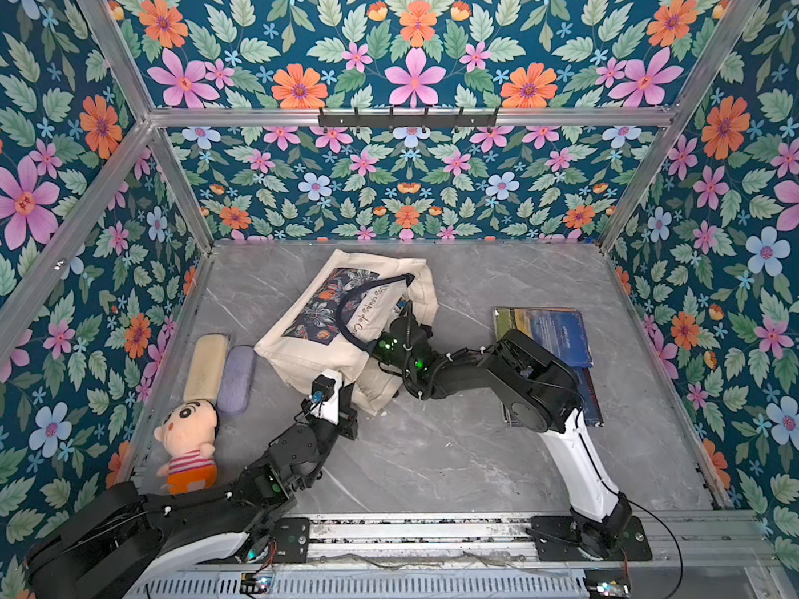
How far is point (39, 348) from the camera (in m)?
0.690
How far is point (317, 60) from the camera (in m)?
0.863
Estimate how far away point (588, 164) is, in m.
1.071
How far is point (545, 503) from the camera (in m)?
0.797
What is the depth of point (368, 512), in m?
0.785
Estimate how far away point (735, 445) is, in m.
0.823
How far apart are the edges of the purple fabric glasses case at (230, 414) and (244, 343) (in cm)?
16.1
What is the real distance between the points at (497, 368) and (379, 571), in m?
0.435
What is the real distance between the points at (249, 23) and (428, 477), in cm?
95.0
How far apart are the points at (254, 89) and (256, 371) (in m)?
0.631
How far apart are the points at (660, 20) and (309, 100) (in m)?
0.722
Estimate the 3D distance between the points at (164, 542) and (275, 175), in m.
0.845
